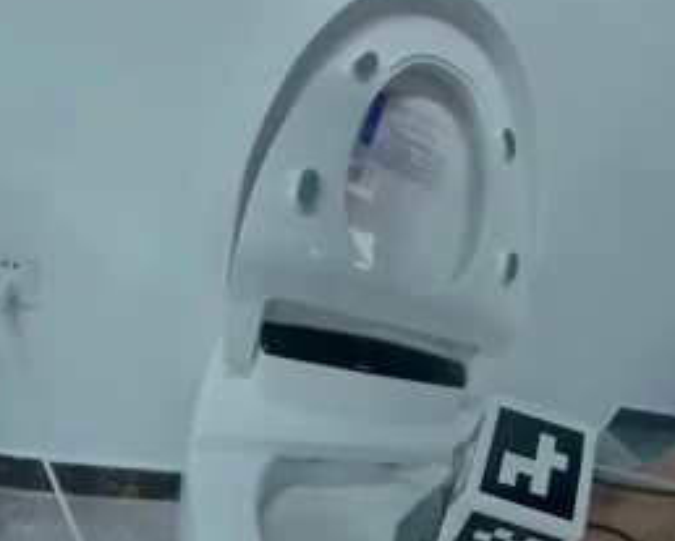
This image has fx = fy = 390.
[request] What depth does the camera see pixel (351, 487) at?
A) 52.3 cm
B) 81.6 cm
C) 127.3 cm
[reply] A) 52.3 cm
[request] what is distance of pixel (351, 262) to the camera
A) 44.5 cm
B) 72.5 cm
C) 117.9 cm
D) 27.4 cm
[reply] A) 44.5 cm
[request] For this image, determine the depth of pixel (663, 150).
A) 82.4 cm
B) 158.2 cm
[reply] A) 82.4 cm
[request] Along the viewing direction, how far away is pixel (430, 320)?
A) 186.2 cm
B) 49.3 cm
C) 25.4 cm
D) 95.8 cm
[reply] B) 49.3 cm
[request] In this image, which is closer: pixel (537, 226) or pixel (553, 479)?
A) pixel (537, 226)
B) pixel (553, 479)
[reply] B) pixel (553, 479)
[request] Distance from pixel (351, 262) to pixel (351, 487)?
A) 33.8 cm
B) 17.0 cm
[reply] A) 33.8 cm
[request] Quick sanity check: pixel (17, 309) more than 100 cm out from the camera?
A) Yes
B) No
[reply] B) No
